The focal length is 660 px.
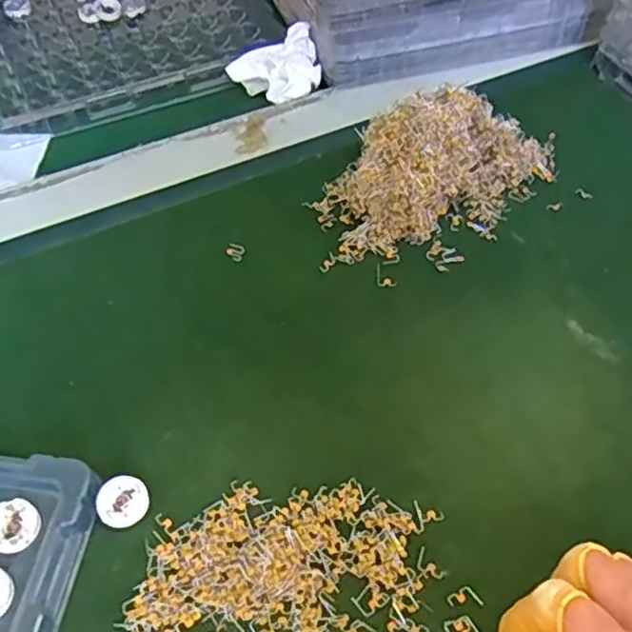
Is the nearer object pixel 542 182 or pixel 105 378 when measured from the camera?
pixel 105 378

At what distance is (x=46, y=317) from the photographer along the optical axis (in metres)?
0.39

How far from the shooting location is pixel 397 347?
375 mm

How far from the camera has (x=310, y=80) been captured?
1.713ft

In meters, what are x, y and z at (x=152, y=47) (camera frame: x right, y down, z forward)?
(-0.139, -0.230, 0.568)

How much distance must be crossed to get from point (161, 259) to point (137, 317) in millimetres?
45

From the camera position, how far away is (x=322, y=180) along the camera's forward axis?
1.500 feet

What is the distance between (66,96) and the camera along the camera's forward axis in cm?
52.1

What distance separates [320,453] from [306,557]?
0.05 m

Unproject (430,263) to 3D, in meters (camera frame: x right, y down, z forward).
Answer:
(0.071, -0.033, 0.414)

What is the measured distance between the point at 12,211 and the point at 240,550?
10.85 inches

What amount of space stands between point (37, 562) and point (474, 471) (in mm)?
209

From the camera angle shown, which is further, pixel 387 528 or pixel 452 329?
pixel 452 329

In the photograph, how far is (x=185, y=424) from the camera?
348mm

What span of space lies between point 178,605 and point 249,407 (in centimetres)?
10.4

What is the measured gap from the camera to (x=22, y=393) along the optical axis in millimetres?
351

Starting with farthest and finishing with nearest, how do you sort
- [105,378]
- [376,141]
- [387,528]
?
[376,141] > [105,378] > [387,528]

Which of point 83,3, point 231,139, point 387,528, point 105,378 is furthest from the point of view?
point 83,3

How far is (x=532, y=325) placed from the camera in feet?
1.27

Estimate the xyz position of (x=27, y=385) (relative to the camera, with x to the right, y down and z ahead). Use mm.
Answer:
(-154, 37, 355)

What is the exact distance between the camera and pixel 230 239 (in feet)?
1.39

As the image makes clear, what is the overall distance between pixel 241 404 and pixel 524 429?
0.493ft
